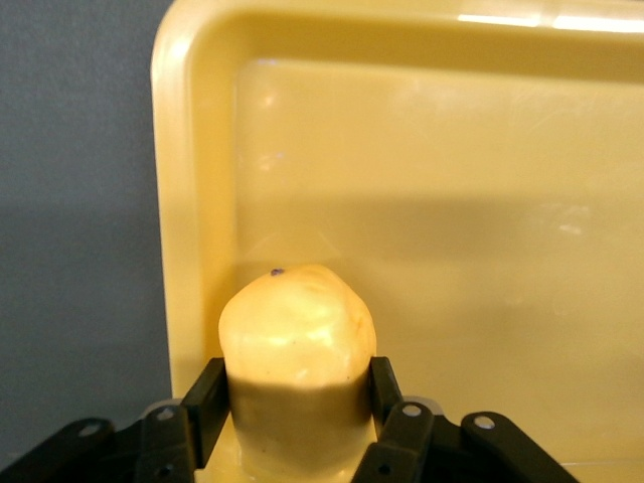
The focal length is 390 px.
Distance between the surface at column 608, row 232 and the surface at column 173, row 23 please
22.2 cm
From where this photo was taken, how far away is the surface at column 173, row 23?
13.3 cm
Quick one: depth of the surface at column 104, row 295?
18.4 cm
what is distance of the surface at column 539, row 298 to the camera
20.7 cm
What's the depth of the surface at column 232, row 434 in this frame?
19.2 cm
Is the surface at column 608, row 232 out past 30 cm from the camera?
No
